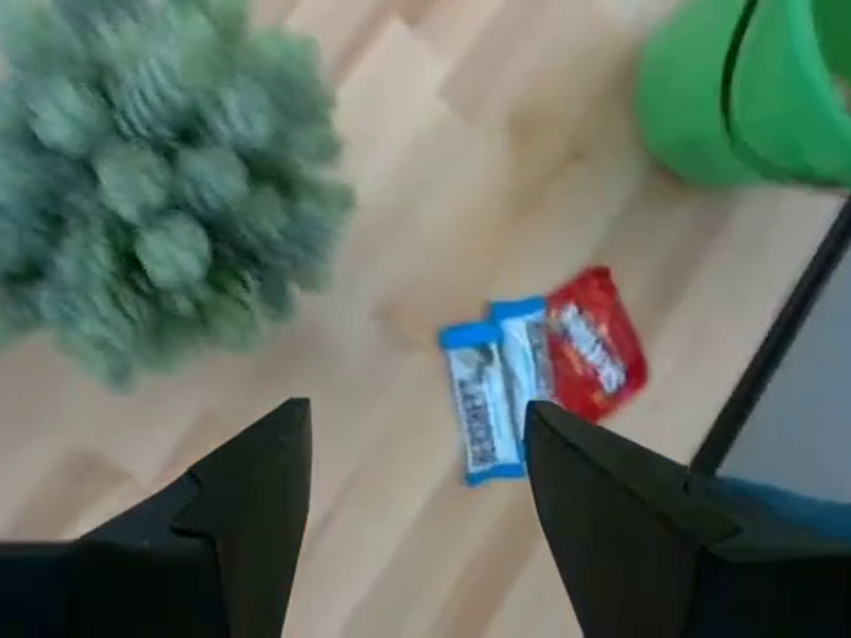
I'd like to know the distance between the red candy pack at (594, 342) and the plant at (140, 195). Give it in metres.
It comes to 0.276 m.
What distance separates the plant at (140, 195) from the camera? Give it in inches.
That's 6.3 in.
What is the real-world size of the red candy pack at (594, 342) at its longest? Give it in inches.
I make the red candy pack at (594, 342) about 3.2 in.
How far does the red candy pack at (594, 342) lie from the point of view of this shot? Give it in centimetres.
It's 34.5 cm away.
